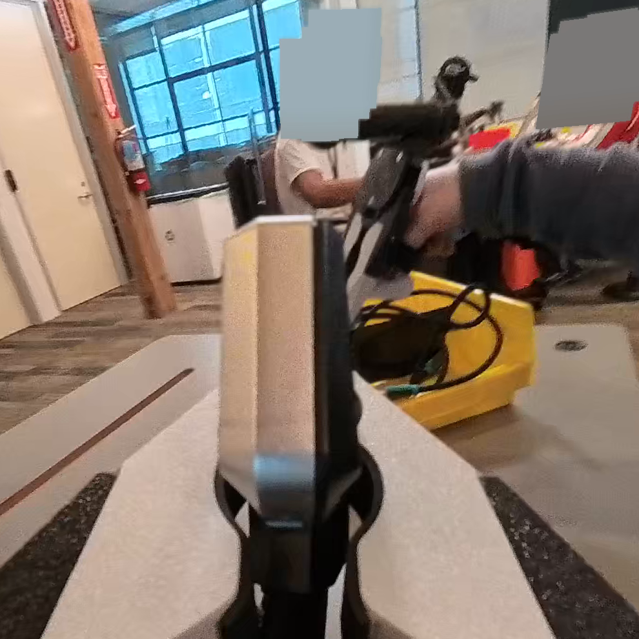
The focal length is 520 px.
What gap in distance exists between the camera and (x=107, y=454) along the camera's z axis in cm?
57.4

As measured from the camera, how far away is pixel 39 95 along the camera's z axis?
4.795 m

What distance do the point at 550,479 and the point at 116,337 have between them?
3695mm

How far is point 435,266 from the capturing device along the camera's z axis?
203.1 cm

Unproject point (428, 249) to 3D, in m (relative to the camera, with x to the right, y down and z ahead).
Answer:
(0.092, -0.052, 0.483)

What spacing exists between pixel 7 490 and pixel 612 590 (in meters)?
0.619

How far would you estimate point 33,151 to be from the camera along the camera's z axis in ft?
15.365

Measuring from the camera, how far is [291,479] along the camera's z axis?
0.061 m

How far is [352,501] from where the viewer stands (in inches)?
3.91

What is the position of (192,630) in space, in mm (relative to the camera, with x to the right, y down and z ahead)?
(-17, 41, 60)

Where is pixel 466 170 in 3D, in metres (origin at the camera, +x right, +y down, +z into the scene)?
(0.116, -0.110, 0.459)

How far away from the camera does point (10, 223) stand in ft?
14.258

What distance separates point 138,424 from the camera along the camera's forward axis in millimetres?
643

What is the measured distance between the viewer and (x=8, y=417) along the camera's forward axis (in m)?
2.596
